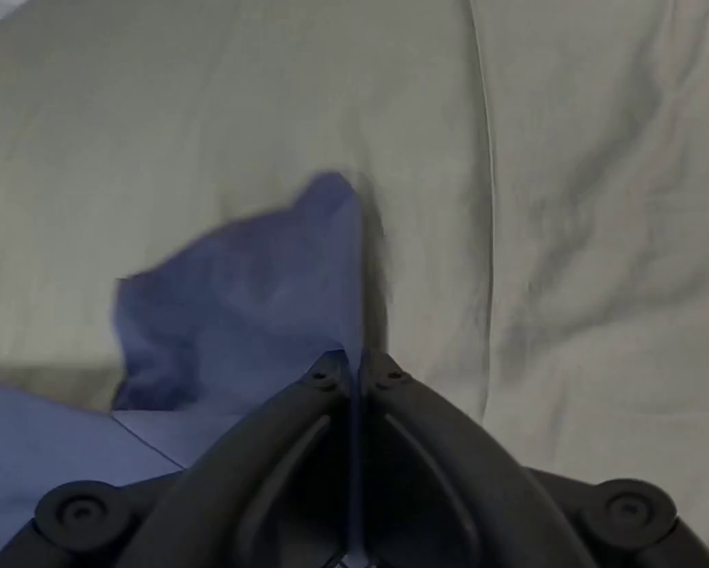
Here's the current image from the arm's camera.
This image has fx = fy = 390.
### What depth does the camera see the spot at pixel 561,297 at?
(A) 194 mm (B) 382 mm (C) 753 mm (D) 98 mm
A

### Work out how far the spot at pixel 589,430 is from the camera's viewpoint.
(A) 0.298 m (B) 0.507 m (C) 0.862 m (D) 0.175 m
D

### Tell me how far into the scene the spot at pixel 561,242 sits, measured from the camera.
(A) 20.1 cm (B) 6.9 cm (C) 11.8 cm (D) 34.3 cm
A

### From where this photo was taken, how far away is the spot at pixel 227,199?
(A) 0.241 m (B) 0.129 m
A

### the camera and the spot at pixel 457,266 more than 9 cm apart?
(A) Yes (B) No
A

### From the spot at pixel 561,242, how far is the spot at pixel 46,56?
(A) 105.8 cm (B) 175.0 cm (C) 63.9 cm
C

